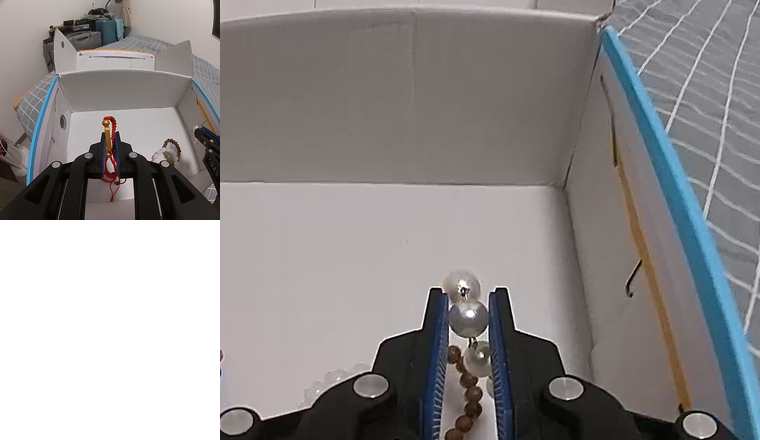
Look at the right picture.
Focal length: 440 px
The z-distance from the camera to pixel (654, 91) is 38.7 cm.
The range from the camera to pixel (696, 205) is 12.5 cm.
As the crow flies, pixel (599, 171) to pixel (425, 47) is 10.5 cm.
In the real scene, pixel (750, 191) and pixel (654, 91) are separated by 14.0 cm, point to point.
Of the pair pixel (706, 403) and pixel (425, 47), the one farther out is pixel (425, 47).
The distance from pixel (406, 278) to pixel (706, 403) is 17.1 cm.
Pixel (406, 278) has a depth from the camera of 23.5 cm.
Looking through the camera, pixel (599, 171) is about 20.7 cm away.
